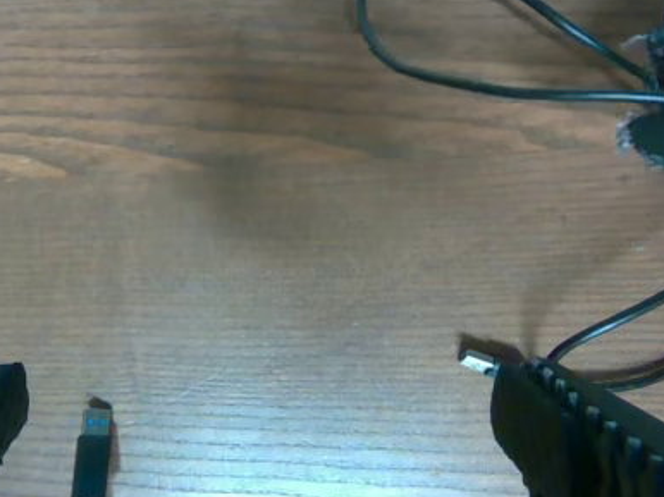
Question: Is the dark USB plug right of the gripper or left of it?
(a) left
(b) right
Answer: a

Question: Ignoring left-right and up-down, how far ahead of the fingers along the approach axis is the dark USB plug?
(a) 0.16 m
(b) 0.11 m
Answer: b

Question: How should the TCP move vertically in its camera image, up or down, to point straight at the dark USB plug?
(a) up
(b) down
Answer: b

